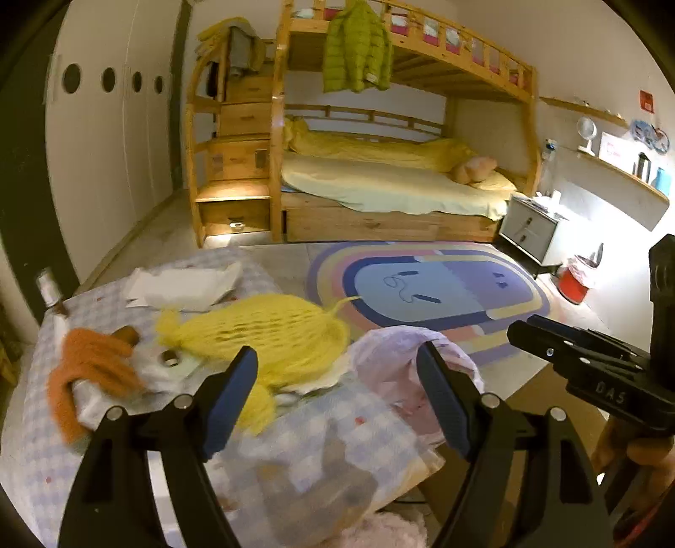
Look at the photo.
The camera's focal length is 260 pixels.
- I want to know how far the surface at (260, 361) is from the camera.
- 212 mm
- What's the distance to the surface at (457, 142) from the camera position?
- 2269 mm
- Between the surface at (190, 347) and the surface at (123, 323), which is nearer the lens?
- The surface at (190, 347)
